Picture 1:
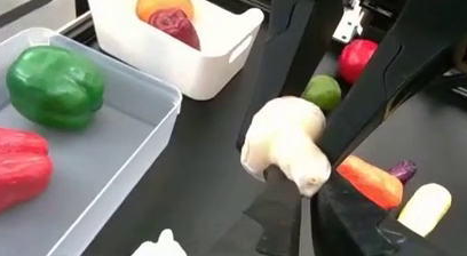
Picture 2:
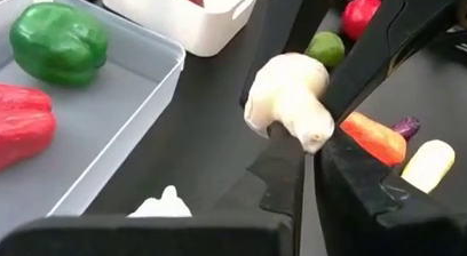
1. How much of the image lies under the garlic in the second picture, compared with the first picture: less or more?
more
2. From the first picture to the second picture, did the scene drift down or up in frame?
up
